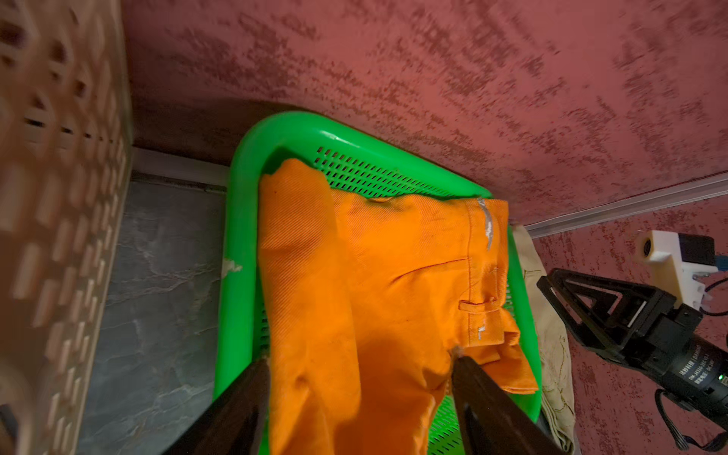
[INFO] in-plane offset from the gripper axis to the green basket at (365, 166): Right 0.004m, then up 0.023m
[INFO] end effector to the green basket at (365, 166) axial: 0.184m
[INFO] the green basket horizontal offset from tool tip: Right 0.004m
